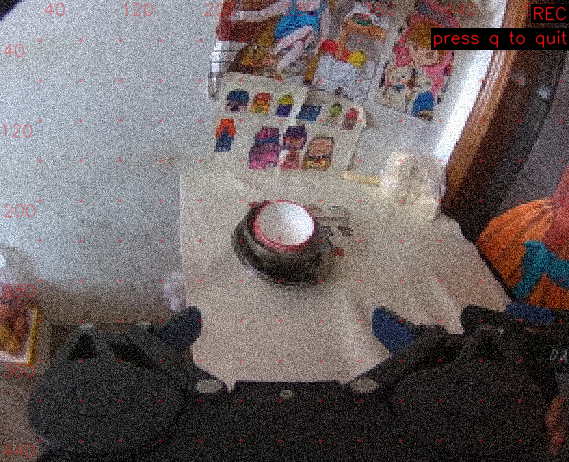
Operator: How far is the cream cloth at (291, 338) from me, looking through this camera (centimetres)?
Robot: 33.5
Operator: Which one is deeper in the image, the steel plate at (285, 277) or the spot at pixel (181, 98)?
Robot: spot at pixel (181, 98)
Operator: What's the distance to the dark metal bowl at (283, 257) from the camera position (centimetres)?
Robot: 36.7
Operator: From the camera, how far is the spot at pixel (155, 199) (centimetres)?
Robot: 57.6
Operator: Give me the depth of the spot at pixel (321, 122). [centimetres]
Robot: 58.3
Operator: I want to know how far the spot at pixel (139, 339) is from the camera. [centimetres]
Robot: 7.8
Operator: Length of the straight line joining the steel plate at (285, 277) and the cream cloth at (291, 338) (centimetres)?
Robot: 8.7
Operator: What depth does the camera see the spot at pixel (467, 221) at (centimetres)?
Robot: 81.9
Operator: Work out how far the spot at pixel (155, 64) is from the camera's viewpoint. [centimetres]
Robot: 36.7
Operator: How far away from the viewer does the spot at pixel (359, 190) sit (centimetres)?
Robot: 69.6
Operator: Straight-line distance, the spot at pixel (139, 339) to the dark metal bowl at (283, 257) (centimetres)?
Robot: 29.3
